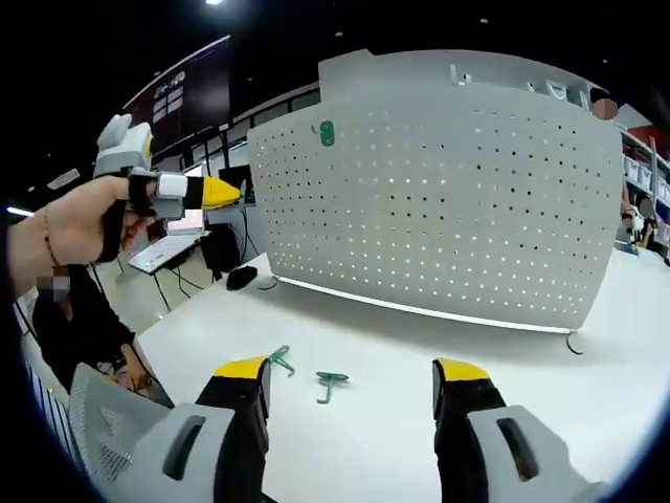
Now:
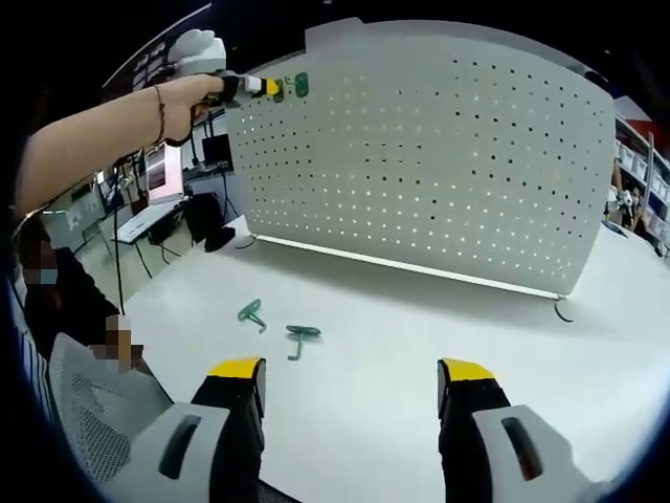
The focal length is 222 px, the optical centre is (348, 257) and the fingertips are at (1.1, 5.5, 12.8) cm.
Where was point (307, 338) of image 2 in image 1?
[335, 383]
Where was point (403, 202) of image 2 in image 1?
[425, 253]
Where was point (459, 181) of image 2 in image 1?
[478, 233]
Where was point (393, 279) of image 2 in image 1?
[415, 325]
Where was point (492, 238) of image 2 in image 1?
[509, 283]
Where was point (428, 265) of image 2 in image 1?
[448, 311]
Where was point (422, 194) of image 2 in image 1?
[443, 245]
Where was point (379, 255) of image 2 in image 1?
[400, 301]
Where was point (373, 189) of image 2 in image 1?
[396, 240]
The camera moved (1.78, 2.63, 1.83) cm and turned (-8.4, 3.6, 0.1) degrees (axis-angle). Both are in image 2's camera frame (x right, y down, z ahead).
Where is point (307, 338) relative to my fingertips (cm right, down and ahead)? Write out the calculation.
Same point in image 1: (335, 383)
Lens distortion: too large to triangulate
Depth ~ 26.8 cm
Right of the camera ~ -5.3 cm
Down from the camera ~ 10.4 cm
Offset = (right, down, depth) - fingertips = (-5.3, 10.4, 26.8) - (1.1, 5.5, 12.8) = (-6.4, 4.9, 14.0) cm
Between the fingers? no
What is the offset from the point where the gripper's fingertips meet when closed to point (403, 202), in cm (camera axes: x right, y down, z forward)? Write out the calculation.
Same point in image 1: (425, 253)
Lens distortion: too large to triangulate
Depth ~ 31.8 cm
Right of the camera ~ 8.3 cm
Down from the camera ~ -8.2 cm
Offset = (right, down, depth) - fingertips = (8.3, -8.2, 31.8) - (1.1, 5.5, 12.8) = (7.2, -13.7, 19.0) cm
Between the fingers? no
